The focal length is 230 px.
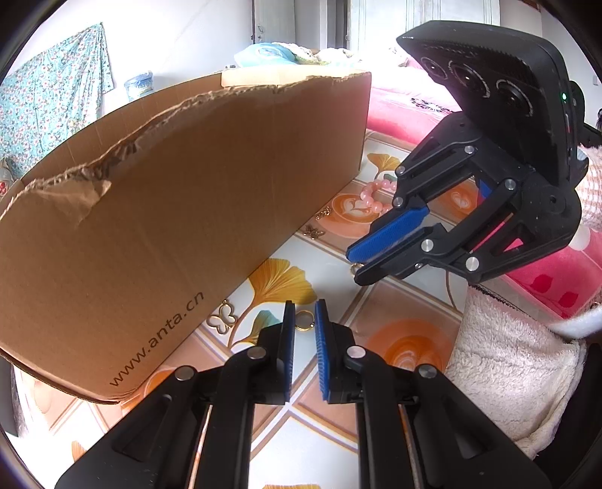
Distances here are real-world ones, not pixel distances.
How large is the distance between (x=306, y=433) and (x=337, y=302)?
0.077 m

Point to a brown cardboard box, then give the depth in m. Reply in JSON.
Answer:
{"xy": [180, 210], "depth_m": 0.080}

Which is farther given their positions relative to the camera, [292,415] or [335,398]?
[292,415]

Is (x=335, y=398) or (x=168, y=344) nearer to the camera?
(x=335, y=398)

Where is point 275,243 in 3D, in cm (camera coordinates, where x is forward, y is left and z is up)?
(15.6, 1.7, 0.7)

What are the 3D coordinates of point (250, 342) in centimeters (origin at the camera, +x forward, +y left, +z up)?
(11.8, 2.8, -4.8)

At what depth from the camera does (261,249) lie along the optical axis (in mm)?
145

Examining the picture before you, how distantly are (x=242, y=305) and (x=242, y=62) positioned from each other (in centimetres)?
93.4

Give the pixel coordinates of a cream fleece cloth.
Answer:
(507, 372)

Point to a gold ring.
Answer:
(304,321)

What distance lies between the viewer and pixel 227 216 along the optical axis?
0.105 metres

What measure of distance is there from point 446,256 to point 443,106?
64.8 centimetres

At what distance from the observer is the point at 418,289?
0.138 metres

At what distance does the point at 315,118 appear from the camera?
12.2cm

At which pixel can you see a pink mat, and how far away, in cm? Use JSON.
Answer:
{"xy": [406, 109], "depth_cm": 34.8}

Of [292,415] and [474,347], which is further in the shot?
[474,347]

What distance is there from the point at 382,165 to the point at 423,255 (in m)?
0.172

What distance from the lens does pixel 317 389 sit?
0.100 m

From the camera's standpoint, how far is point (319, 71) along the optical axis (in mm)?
176

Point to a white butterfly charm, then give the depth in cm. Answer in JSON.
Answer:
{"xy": [222, 320], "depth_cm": 12.6}

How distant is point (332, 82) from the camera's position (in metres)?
0.115

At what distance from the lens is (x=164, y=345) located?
102 millimetres
